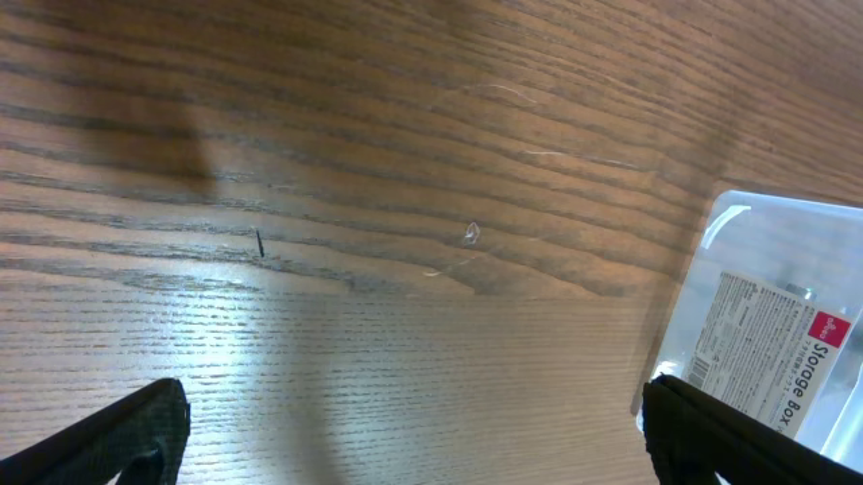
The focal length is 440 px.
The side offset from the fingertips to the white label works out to 15.9 centimetres to the right.
